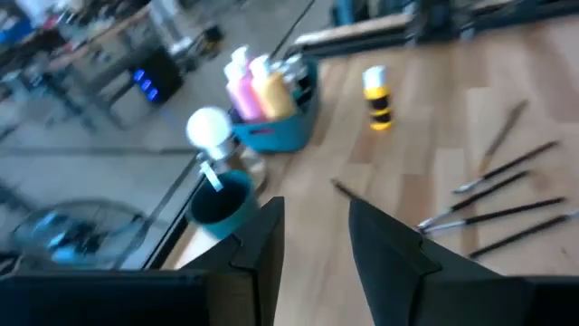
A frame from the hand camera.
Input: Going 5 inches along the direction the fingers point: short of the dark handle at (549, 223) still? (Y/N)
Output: Y.
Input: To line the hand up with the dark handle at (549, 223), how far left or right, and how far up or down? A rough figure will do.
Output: 10 inches right / 4 inches down.
